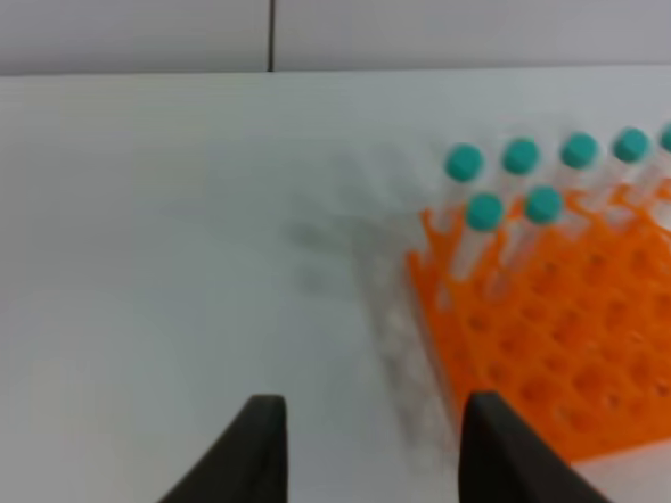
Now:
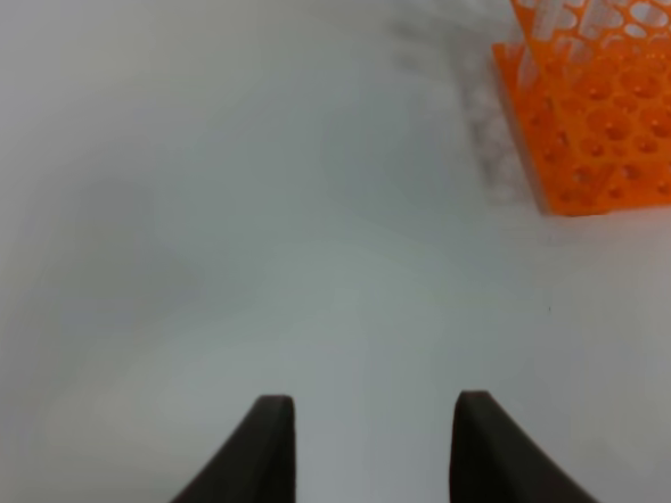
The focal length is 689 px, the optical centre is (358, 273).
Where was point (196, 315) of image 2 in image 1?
out of view
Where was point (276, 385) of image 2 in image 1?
out of view
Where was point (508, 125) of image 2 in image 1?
[428, 358]
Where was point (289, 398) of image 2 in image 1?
on the gripper
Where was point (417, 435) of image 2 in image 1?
out of view
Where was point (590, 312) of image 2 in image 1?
out of view
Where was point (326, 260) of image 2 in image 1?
out of view
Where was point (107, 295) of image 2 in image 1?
out of view
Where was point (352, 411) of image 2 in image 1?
out of view
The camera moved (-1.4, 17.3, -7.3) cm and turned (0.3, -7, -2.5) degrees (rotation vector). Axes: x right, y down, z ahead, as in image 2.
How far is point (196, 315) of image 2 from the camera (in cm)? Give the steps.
Same point in image 1: out of view, so can't triangulate
Depth by eye ~ 41.0 cm
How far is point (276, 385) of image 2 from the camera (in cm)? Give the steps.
Same point in image 1: out of view, so can't triangulate
Depth by eye ~ 39.1 cm
